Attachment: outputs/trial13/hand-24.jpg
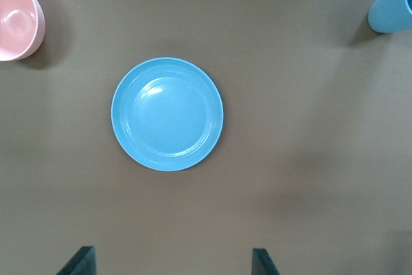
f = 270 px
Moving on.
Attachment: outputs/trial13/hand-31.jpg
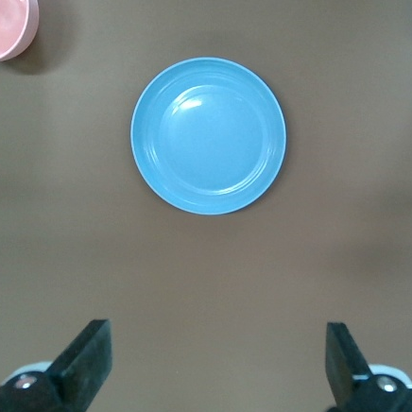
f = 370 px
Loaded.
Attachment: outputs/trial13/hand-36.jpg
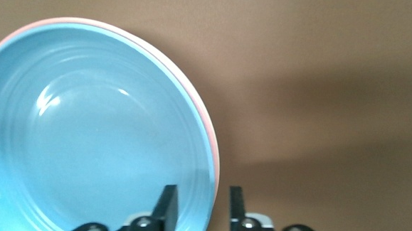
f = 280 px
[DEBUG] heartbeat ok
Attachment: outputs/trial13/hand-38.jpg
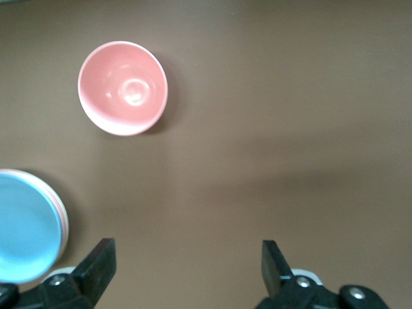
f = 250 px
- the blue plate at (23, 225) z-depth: 45.5 cm
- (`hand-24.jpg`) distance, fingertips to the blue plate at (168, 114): 35.3 cm
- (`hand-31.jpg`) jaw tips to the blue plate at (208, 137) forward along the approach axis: 33.4 cm
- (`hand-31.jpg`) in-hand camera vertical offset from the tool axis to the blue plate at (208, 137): 10.2 cm up
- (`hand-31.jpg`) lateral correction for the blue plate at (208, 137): left
